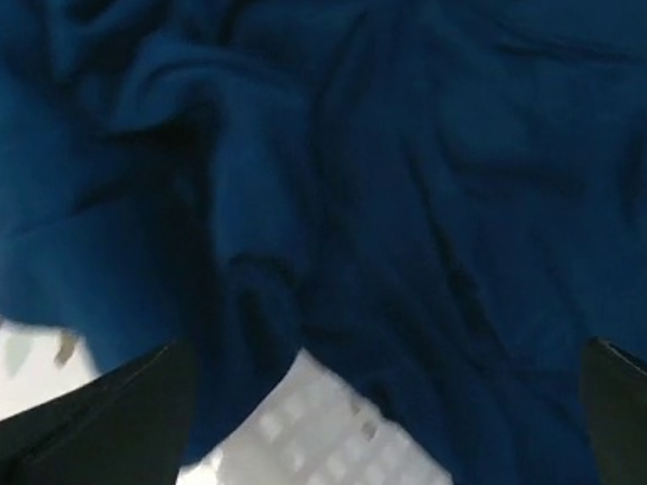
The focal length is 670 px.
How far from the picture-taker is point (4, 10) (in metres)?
0.181

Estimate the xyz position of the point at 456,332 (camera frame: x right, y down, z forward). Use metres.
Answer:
(0.046, 0.031, 0.226)

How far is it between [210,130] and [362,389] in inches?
3.78

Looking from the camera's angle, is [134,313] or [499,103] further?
[499,103]

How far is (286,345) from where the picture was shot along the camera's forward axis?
0.180 meters

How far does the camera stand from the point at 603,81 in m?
0.220

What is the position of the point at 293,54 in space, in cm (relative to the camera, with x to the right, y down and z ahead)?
(-0.9, -5.9, 21.4)

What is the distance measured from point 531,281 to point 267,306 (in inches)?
3.89

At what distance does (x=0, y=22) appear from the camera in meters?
0.180

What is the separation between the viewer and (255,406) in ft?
0.574

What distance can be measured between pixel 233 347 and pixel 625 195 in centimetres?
14.2

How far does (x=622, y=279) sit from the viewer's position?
0.222 m

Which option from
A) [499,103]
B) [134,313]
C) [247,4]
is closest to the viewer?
[134,313]

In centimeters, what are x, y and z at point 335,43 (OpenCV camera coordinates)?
(0.4, -6.4, 21.9)

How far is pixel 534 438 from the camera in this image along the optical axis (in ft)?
0.747

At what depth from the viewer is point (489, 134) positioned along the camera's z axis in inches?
9.00

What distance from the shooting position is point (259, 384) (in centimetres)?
17.6

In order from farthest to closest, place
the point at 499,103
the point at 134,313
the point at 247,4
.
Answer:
the point at 499,103 > the point at 247,4 > the point at 134,313

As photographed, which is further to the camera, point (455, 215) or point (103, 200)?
point (455, 215)

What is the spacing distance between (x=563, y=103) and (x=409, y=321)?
0.302 feet

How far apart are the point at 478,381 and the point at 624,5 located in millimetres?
135

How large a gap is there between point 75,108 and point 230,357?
3.08 inches

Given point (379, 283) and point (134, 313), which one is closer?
point (134, 313)
